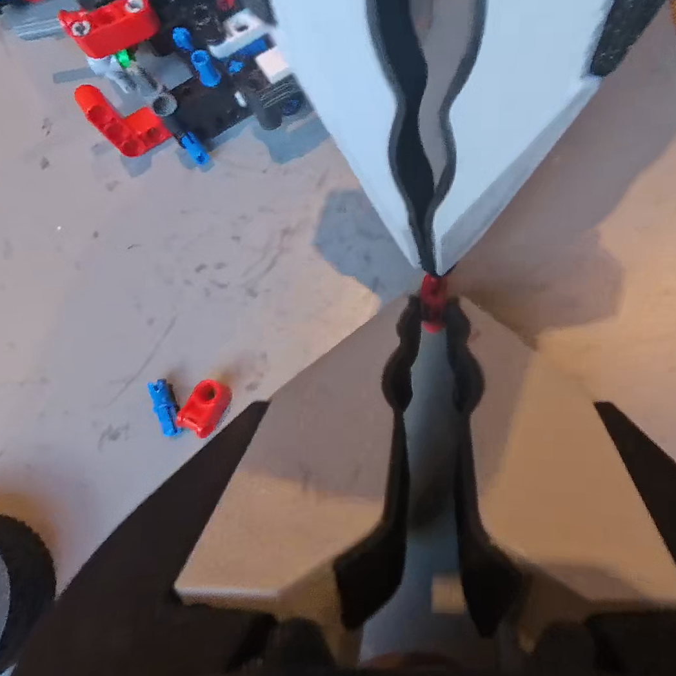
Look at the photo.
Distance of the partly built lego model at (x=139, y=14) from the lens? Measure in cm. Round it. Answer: 16 cm.
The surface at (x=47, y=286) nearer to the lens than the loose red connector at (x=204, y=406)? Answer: No.
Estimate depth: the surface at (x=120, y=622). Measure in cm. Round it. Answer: 7 cm.
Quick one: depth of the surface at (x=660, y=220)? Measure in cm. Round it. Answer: 14 cm.
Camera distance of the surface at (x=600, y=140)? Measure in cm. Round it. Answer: 16 cm.
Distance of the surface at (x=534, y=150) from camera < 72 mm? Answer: No.
